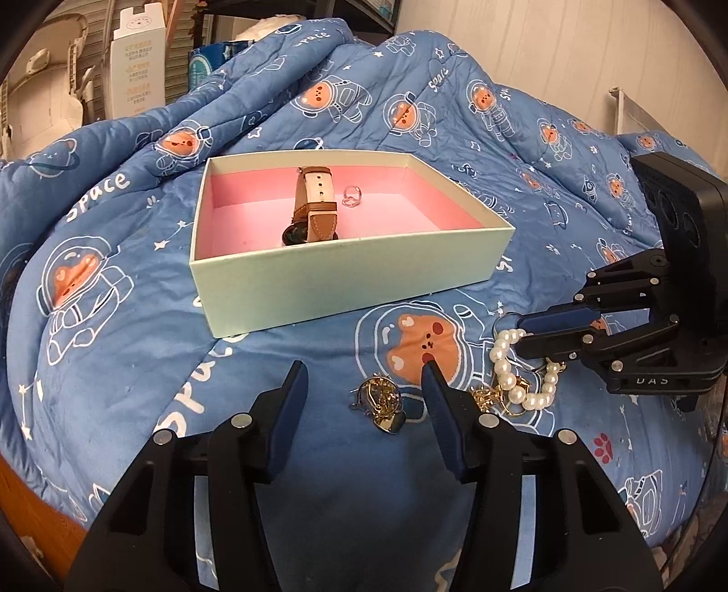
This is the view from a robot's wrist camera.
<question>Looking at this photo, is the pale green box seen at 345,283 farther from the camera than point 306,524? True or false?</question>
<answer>True.</answer>
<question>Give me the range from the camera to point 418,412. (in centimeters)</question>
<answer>12.1 cm.</answer>
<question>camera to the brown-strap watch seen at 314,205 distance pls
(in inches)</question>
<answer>6.0 in.</answer>
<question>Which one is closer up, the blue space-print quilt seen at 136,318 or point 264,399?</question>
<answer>Point 264,399.</answer>
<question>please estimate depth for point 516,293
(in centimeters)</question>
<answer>20.2 cm.</answer>
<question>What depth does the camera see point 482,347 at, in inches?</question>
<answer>6.1 in.</answer>
